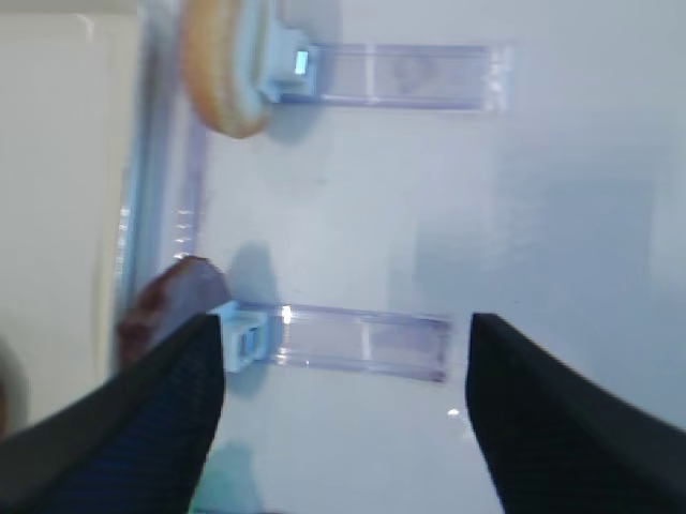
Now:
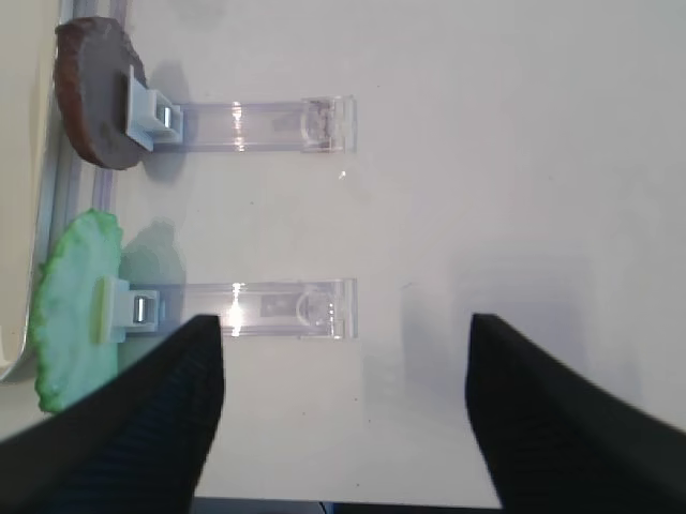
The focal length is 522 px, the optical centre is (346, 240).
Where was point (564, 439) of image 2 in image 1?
on the gripper
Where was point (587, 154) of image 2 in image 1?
out of view
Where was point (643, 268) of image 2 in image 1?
out of view
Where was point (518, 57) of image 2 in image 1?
out of view
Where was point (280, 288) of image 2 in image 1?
out of view
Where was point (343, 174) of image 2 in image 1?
hidden
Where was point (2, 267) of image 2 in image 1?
hidden
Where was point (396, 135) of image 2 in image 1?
hidden
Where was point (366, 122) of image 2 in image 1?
hidden
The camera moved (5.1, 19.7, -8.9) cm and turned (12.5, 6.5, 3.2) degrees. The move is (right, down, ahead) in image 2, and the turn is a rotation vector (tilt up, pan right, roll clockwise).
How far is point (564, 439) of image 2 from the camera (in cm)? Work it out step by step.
In image 1: it moves with the camera, so can't triangulate
Estimated depth ≈ 7.4 cm
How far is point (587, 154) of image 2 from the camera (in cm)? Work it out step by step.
In image 1: out of view, so can't triangulate
Estimated depth ≈ 35.0 cm
